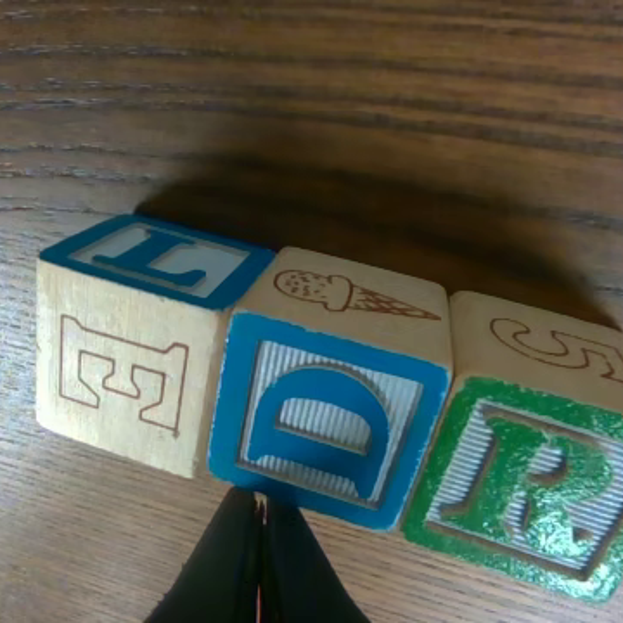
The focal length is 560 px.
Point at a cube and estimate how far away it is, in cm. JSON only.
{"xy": [566, 456], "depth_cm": 7.0}
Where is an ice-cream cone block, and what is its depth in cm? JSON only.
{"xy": [327, 291], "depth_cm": 8.4}
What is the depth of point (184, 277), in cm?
8.3
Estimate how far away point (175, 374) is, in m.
0.081
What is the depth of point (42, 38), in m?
0.099
